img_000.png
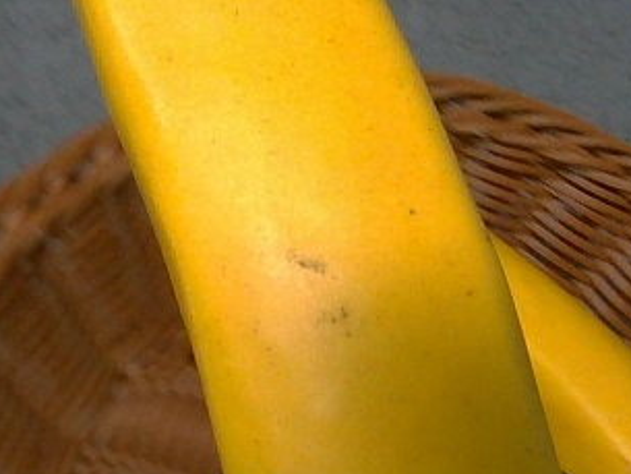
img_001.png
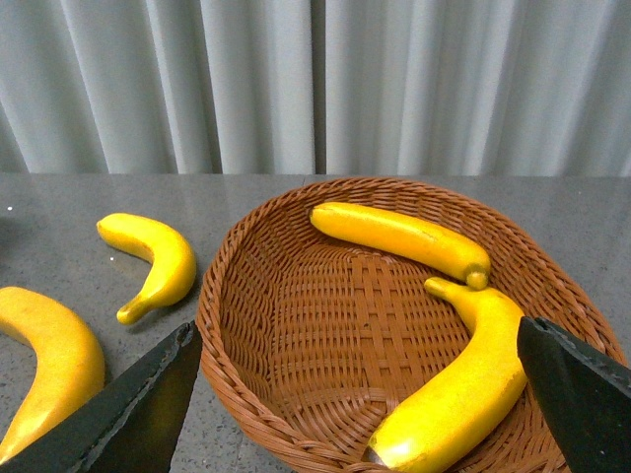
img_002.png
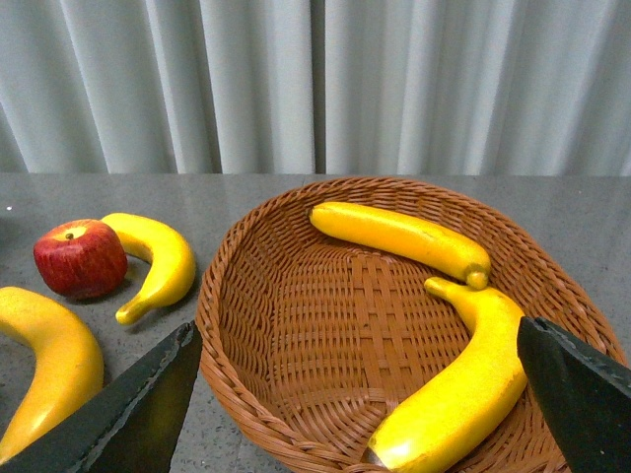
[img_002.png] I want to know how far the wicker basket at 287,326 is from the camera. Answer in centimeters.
The picture puts the wicker basket at 287,326 at a depth of 31.0 cm.
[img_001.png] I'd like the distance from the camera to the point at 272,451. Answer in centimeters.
Seen from the camera, the point at 272,451 lies at a depth of 16.9 cm.
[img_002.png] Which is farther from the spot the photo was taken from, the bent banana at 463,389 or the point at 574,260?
Between the bent banana at 463,389 and the point at 574,260, the one lying at greater depth is the point at 574,260.
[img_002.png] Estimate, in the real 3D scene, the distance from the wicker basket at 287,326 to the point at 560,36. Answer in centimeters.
From the wicker basket at 287,326 to the point at 560,36 it is 57.4 cm.
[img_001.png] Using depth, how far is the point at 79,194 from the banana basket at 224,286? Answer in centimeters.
distance from the point at 79,194 to the banana basket at 224,286 is roughly 42.4 cm
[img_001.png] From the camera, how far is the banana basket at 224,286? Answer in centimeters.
From where the picture was taken, the banana basket at 224,286 is about 28.2 cm away.
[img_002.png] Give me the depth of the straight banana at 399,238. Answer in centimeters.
The camera sees the straight banana at 399,238 at a depth of 37.3 cm.
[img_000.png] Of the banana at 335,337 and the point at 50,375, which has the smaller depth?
From the camera's viewpoint, the closer of the banana at 335,337 and the point at 50,375 is the banana at 335,337.
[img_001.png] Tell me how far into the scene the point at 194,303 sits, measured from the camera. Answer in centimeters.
The camera sees the point at 194,303 at a depth of 35.5 cm.
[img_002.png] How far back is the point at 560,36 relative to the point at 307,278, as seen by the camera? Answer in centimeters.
The depth of the point at 560,36 minus the depth of the point at 307,278 comes out to 18.8 cm.
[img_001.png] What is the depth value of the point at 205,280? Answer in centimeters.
The picture puts the point at 205,280 at a depth of 28.1 cm.
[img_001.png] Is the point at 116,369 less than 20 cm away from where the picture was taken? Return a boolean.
false
